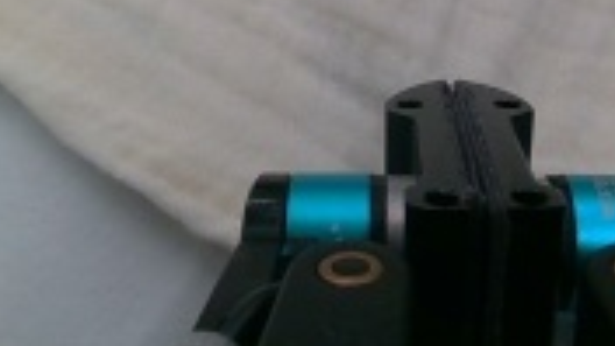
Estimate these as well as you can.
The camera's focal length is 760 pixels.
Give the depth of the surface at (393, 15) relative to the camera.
About 132 millimetres

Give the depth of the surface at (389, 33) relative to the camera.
About 131 millimetres

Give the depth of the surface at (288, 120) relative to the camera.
About 125 millimetres

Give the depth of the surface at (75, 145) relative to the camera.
About 124 millimetres

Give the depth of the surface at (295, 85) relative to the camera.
About 127 millimetres

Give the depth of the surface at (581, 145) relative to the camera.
About 116 millimetres

